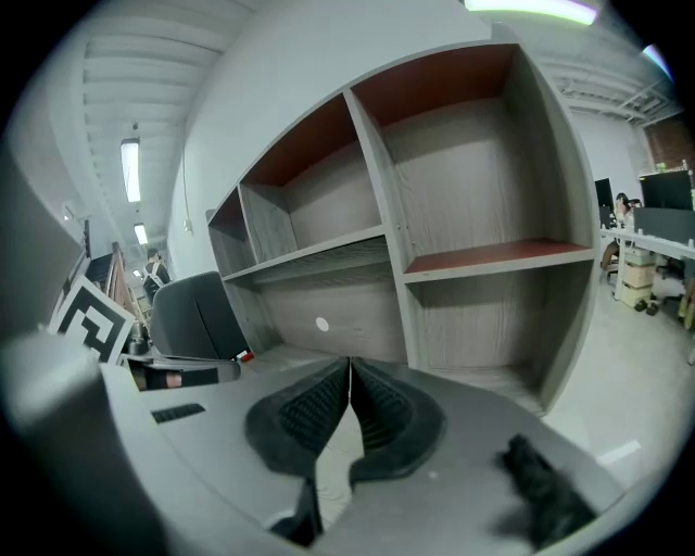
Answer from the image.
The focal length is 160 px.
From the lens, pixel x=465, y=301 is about 0.278m away.
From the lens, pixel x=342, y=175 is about 0.326m away.
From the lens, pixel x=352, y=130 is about 0.251m away.
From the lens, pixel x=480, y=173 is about 0.205m away.
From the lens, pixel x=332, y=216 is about 0.369m away.
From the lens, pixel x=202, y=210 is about 0.795m away.
